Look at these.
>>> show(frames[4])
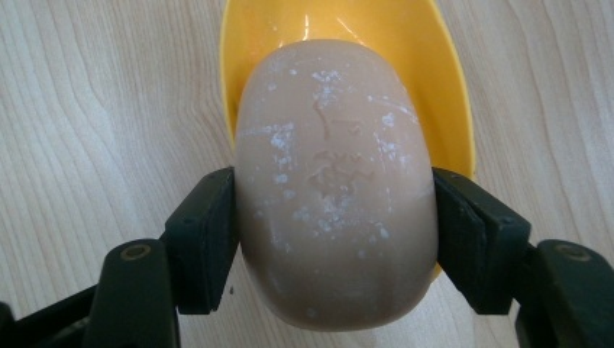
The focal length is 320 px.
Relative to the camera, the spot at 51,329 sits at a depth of 6.1 centimetres.
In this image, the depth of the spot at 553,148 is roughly 14.6 centimetres.
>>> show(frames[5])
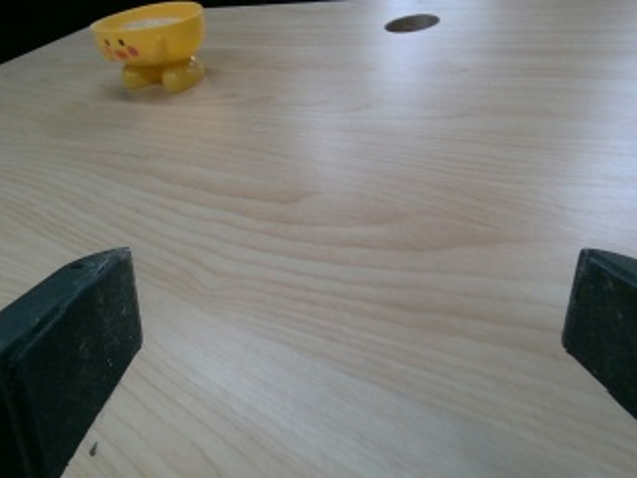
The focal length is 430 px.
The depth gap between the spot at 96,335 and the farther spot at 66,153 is 25.2 centimetres.
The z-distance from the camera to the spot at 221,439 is 13.3 centimetres.
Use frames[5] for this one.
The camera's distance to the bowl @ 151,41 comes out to 34.2 centimetres.
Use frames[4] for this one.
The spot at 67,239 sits 15.9 centimetres from the camera.
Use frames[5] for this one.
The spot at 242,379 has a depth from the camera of 14.8 centimetres.
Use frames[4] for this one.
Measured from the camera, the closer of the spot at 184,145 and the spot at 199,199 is the spot at 199,199.
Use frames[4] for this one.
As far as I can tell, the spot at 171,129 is 15.6 centimetres from the camera.
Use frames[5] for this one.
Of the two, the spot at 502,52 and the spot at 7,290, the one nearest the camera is the spot at 7,290.
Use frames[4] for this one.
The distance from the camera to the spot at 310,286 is 7.5 centimetres.
